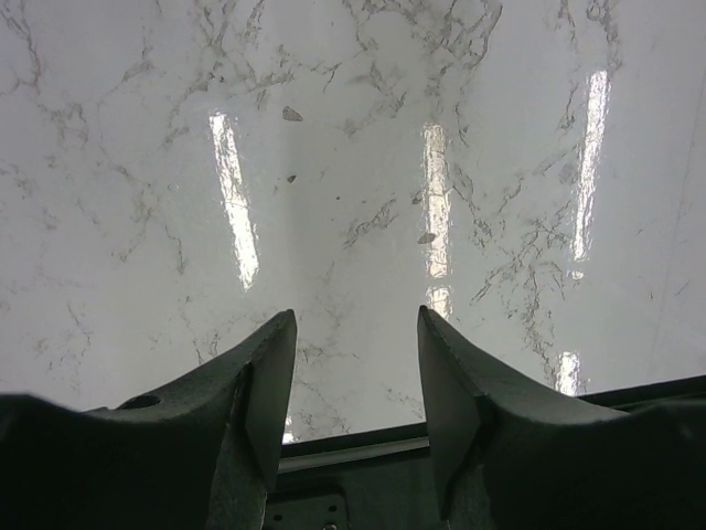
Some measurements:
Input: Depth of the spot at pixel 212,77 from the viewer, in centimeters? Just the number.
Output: 21.6
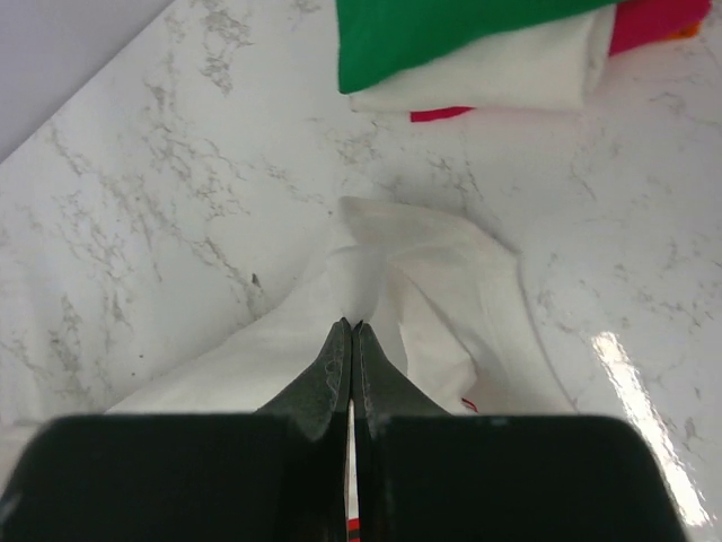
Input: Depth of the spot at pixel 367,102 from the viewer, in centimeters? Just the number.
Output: 33.2
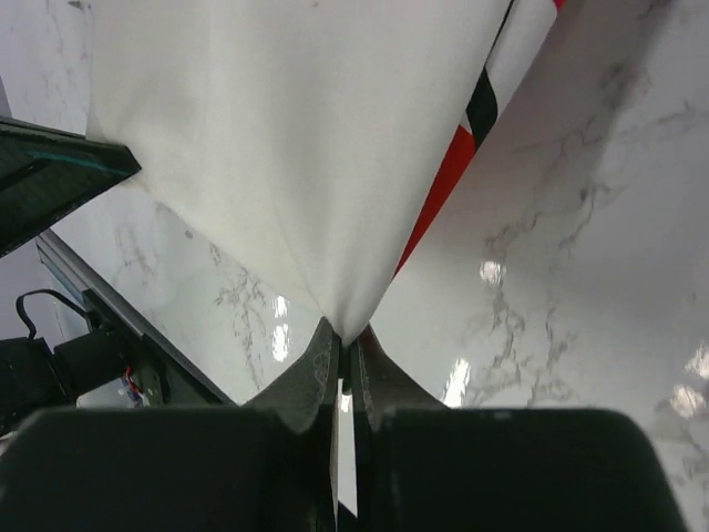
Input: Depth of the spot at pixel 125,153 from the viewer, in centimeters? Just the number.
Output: 20.4
